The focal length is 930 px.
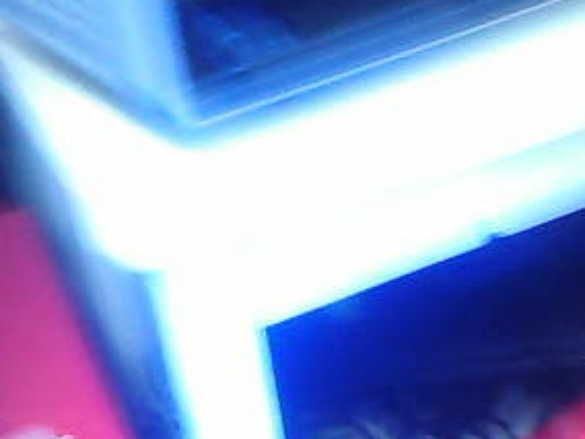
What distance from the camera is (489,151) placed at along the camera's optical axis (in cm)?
47.7

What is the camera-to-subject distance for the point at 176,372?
0.467 metres

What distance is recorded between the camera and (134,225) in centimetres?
41.1

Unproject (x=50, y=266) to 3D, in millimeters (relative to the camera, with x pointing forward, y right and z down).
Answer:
(653, -167, 32)

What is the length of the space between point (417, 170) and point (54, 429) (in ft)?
0.783

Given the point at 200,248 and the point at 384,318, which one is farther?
the point at 384,318

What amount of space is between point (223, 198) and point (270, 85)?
5.5 centimetres

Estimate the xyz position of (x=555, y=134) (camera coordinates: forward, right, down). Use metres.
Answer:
(0.493, 0.140, -0.045)

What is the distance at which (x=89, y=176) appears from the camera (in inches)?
16.61

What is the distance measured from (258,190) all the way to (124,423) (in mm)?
169

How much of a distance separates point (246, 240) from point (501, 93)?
14.9cm

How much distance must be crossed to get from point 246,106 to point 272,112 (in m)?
0.021

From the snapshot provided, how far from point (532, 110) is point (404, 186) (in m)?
0.081

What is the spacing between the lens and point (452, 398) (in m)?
0.772

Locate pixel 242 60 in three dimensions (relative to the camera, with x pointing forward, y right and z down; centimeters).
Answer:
(41.1, -2.2, -7.0)

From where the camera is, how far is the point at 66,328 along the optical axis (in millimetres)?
589

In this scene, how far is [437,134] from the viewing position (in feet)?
1.491

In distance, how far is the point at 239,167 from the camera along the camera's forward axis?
0.415m

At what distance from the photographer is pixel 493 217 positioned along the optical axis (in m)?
0.505

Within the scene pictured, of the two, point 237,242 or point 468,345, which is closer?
point 237,242

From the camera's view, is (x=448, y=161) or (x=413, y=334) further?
(x=413, y=334)
